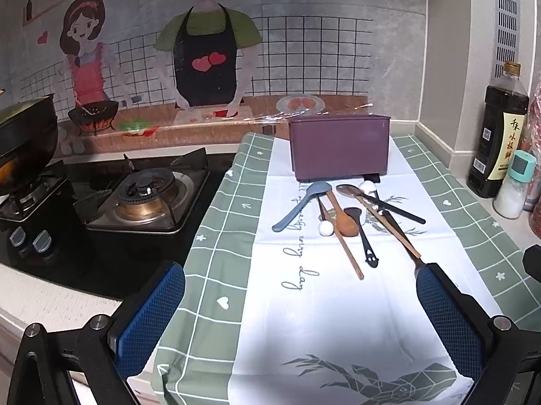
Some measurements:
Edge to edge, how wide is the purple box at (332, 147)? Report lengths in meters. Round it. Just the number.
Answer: 0.12
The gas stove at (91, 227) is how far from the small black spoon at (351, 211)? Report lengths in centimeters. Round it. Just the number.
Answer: 45
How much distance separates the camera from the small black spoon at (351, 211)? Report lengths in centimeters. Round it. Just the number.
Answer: 43
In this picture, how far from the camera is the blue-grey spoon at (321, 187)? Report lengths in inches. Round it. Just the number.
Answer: 19
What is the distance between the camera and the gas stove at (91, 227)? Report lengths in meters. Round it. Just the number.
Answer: 0.37
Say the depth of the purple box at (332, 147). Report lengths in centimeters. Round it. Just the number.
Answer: 48
